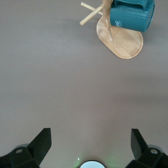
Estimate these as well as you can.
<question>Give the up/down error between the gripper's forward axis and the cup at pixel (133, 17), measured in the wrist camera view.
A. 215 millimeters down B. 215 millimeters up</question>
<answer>B</answer>
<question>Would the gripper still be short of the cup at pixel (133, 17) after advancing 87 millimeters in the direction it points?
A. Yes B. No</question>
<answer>A</answer>
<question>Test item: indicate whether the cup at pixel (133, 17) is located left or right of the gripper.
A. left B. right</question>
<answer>B</answer>
